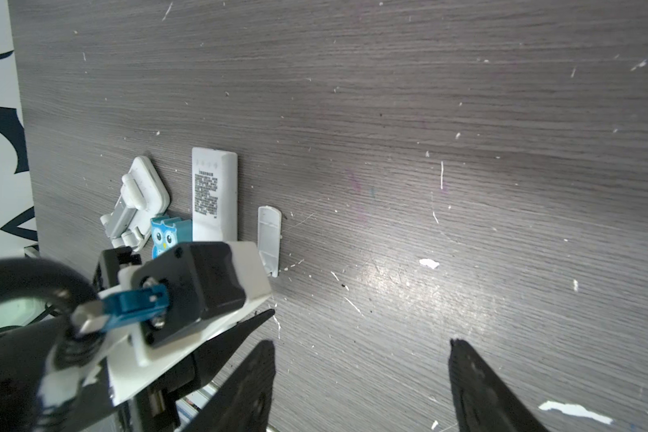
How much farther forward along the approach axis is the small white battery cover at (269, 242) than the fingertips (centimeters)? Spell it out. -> fourteen centimetres
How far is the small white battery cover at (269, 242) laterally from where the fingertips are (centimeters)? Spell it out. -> eight centimetres left
